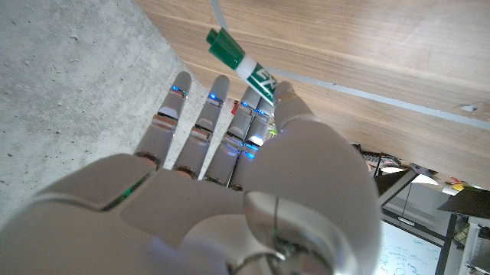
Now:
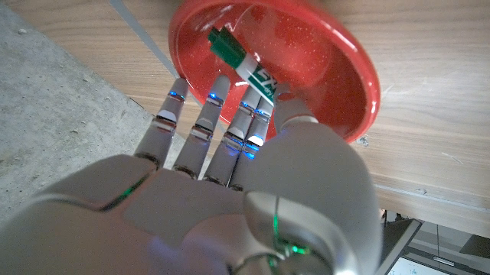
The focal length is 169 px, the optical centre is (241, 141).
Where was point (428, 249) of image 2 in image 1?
[395, 210]
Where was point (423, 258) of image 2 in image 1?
[390, 218]
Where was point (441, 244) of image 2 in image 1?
[406, 207]
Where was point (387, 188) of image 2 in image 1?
[418, 108]
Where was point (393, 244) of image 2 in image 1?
[383, 192]
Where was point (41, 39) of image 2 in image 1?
out of view
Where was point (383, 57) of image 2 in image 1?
out of view
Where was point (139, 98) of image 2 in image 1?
out of view
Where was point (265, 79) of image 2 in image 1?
moved
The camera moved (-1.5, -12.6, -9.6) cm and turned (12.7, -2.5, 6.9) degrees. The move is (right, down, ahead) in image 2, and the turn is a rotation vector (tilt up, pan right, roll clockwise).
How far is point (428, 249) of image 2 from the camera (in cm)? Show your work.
Match in image 1: (395, 210)
Lens distortion: small, but non-square pixels can throw off triangulation
Estimated depth: about 173.9 cm
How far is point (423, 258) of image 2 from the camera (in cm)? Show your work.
Match in image 1: (390, 218)
Lens distortion: small, but non-square pixels can throw off triangulation
Estimated depth: about 165.2 cm
